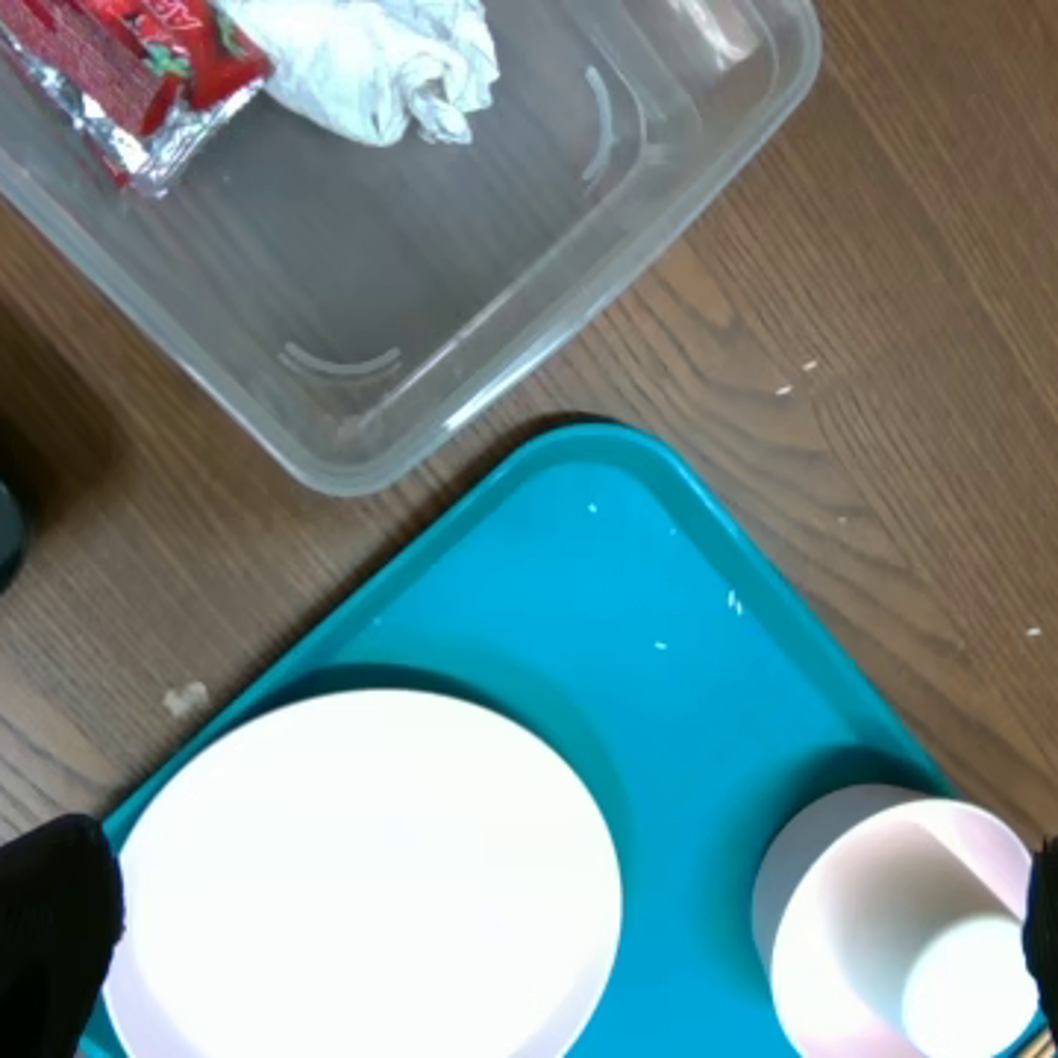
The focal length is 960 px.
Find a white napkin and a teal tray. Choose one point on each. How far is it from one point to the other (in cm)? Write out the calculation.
White napkin: at (386, 60), depth ~ 27.8 cm
Teal tray: at (583, 603), depth ~ 36.5 cm
Difference in the image plane ~ 17.5 cm
Depth difference = 36.5 - 27.8 = 8.7 cm
Distance = sqrt(difference in the image plane**2 + depth difference**2) = sqrt(17.5**2 + 8.7**2) = 19.5 cm
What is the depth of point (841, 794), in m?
0.397
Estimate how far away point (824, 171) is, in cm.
36.6
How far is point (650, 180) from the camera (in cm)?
34.3
